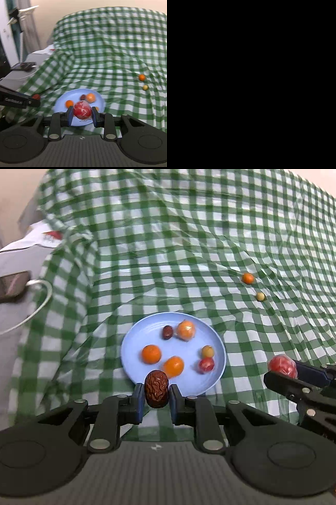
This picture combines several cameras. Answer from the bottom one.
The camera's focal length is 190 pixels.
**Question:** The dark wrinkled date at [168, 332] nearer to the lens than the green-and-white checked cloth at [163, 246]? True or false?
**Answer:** True.

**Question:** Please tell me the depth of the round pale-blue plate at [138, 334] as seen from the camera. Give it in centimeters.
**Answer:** 38.9 cm.

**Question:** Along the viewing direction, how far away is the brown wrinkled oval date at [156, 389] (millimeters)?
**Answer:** 136 mm.

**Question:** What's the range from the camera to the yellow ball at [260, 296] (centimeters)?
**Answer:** 50.1 cm.

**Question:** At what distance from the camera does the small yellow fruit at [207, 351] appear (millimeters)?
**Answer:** 366 mm.

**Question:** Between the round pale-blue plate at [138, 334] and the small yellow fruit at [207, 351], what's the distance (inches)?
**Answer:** 5.7 in.

